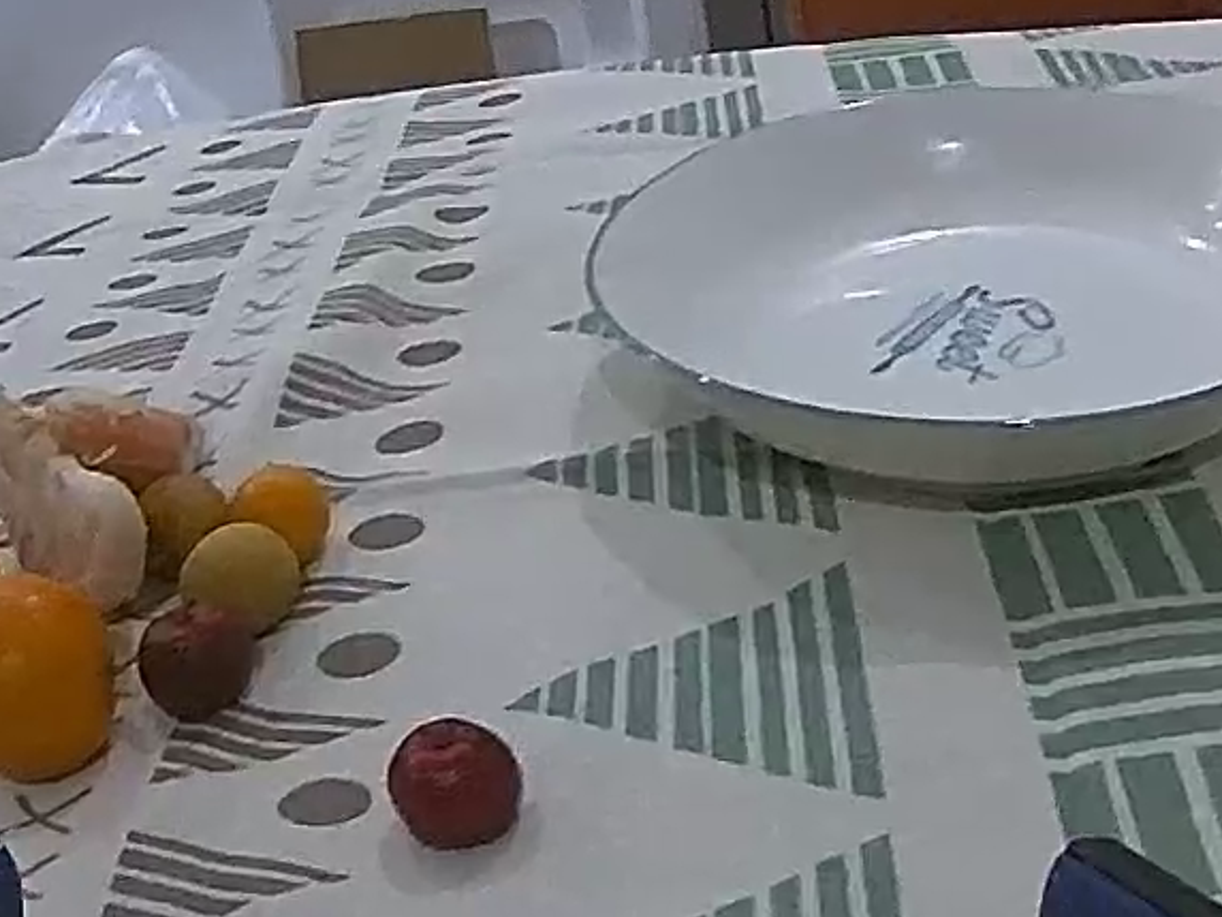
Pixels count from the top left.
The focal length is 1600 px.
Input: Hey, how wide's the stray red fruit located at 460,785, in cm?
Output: 2.5 centimetres, roughly.
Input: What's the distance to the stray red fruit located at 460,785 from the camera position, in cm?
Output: It's 29.1 centimetres away.
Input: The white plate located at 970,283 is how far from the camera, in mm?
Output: 445 millimetres from the camera.
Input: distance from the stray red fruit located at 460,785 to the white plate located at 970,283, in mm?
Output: Around 236 millimetres.
